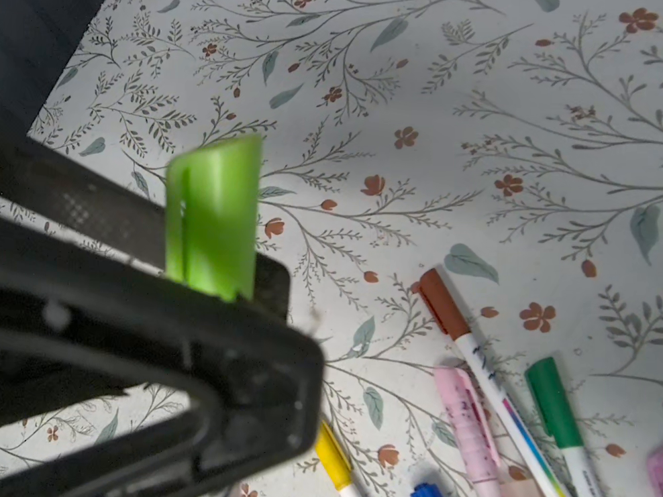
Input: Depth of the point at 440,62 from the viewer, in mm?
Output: 374 millimetres.
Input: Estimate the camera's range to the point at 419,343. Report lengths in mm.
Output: 290 millimetres.
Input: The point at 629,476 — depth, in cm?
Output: 24.8 centimetres.
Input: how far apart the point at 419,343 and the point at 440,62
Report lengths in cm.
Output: 19.9 centimetres.
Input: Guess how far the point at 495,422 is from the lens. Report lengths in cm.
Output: 26.6 centimetres.
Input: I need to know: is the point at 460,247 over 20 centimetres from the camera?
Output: Yes.
